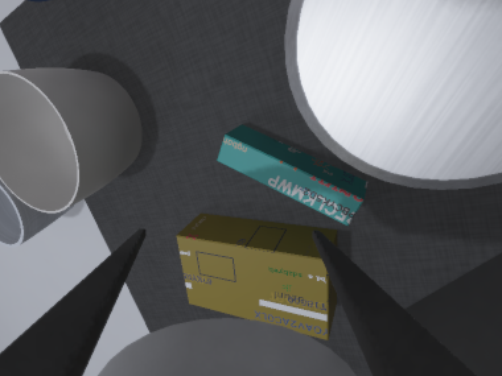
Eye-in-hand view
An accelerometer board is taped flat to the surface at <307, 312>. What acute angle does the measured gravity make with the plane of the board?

90 degrees

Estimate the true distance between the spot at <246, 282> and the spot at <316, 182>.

8.6 centimeters

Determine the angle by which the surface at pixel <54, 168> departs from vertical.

6 degrees

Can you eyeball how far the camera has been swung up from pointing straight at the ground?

32 degrees

